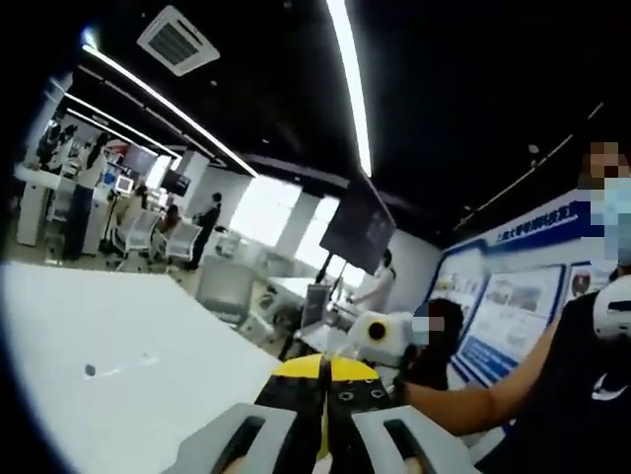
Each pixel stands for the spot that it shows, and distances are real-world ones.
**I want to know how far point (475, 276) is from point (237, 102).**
Just about 4.08 meters.

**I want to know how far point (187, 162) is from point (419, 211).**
Just about 5.71 meters.

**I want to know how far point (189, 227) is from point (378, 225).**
Just about 2.40 meters.

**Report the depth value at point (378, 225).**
That's 1.04 meters.

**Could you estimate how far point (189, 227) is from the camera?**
Around 2.29 meters.

